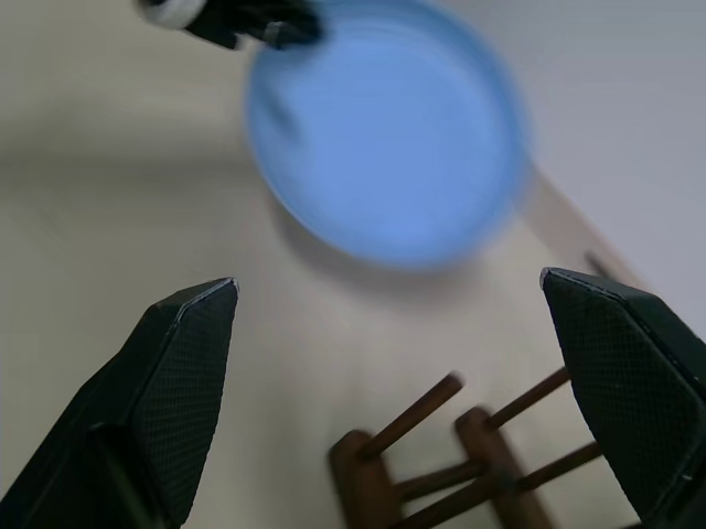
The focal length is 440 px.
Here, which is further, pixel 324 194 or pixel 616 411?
pixel 324 194

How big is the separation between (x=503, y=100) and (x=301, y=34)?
157 mm

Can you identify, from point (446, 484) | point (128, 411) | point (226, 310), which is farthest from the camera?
point (446, 484)

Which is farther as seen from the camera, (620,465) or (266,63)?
(266,63)

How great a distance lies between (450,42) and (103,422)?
333 millimetres

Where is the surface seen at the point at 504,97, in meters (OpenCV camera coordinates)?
(0.118, -0.125, 0.323)

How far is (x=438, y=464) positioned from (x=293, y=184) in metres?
0.19

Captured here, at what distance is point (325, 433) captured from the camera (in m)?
0.24

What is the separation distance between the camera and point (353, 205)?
0.29m

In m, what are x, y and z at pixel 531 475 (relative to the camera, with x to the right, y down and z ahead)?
(0.106, 0.122, 0.248)

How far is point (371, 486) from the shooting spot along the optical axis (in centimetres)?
21.0

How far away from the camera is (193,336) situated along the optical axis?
0.251ft

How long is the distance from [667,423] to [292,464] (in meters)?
0.19

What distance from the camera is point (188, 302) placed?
77 mm

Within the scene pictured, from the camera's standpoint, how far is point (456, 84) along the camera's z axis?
32.0cm

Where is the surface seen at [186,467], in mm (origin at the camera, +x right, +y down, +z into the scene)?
(-27, 34, 72)

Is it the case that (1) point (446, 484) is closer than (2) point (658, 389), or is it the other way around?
(2) point (658, 389)

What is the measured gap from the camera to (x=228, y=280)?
3.88 inches

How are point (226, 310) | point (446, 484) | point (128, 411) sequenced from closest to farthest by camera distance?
point (128, 411) → point (226, 310) → point (446, 484)

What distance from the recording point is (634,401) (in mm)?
70

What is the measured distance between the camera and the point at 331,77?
0.29 metres

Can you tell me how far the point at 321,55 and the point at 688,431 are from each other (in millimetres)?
288

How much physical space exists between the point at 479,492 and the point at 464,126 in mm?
247
